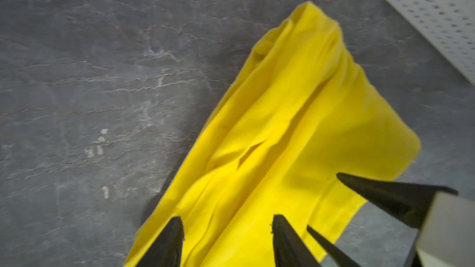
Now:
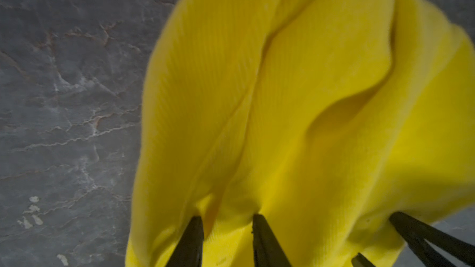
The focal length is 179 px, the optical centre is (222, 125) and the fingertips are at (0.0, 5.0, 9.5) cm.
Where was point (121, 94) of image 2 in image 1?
[181, 61]
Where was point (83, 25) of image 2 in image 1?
[170, 22]
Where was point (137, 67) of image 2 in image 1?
[193, 48]
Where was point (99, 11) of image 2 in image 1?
[180, 17]
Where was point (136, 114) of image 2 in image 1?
[187, 75]
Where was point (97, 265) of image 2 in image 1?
[131, 200]
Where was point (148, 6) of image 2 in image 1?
[205, 17]
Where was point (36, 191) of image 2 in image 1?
[108, 125]
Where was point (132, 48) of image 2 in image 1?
[192, 37]
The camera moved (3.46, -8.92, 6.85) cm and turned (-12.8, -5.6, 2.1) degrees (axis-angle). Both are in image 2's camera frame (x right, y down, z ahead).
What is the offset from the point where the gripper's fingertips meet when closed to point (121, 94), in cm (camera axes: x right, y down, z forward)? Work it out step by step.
In image 1: (181, 61)
Lens distortion: small
With the camera's turn undone = (181, 61) rotated by (12.8, 5.6, -2.1) degrees = (192, 14)
Disparity in y = 14 - 94 = -80 px
Pixels from centre = 14 - 125 = -111 px
Depth = (focal length * move down - pixels from centre * move ahead) / disparity = (179 * (-8.92) - (-111) * 6.85) / (-80) = (-1596.68 - (-760.35)) / (-80) = -836.33 / (-80) = 10.5 cm
Right of the camera = (x - centre x) * depth / focal length = (121 - 222) * 10.5 / 179 = -5.9 cm
Down from the camera = (y - centre y) * depth / focal length = (94 - 125) * 10.5 / 179 = -1.8 cm
Offset = (right, down, depth) - fingertips = (-5.9, -1.8, 10.5) - (0.0, 5.0, 9.5) = (-5.9, -6.8, 1.0) cm
Between the fingers? no
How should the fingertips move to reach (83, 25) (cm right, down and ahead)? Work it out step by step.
In image 1: (170, 22)
Lens distortion: small
With the camera's turn undone = (170, 22) rotated by (12.8, 5.6, -2.1) degrees = (176, -34)
Disparity in x = 176 - 83 = 93 px
Pixels from centre = 176 - 222 = -46 px
Depth = (focal length * move right - pixels from centre * move ahead) / disparity = (179 * 3.46 - (-46) * 6.85) / 93 = (619.34 - (-315.1)) / 93 = 934.44 / 93 = 10.0 cm
Right of the camera ~ -7.8 cm
Down from the camera ~ -5.3 cm
Offset = (right, down, depth) - fingertips = (-7.8, -5.3, 10.0) - (0.0, 5.0, 9.5) = (-7.8, -10.3, 0.5) cm
Between the fingers? no
